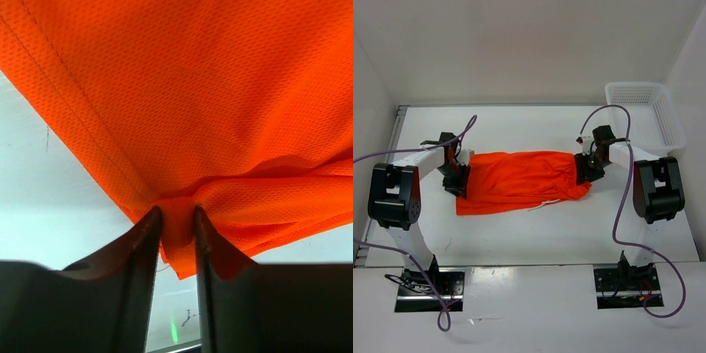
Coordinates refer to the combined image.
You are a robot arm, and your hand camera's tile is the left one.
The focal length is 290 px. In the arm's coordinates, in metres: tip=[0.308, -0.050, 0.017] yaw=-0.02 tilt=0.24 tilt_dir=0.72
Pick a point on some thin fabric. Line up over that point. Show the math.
Thin fabric: pixel (247, 110)
Where the gripper would land: (176, 211)
Error right in the picture ≈ 0.029 m
Error up in the picture ≈ 0.056 m
Picture right, in the arm's axes = (cos(yaw), sin(yaw)) = (cos(-0.02), sin(-0.02)) = (1.000, -0.020)
Picture up, in the arm's axes = (-sin(yaw), cos(yaw)) = (0.020, 1.000)
Move = error right * picture right + error up * picture up = 0.029 * (1.000, -0.020) + 0.056 * (0.020, 1.000) = (0.030, 0.055) m
Goal = tip + move = (0.308, -0.050) + (0.030, 0.055) = (0.338, 0.005) m
Distance to move = sqrt(0.030^2 + 0.055^2) = 0.063 m
Lined up before the move (within 0.02 m)? 0.063 >= 0.02, so no
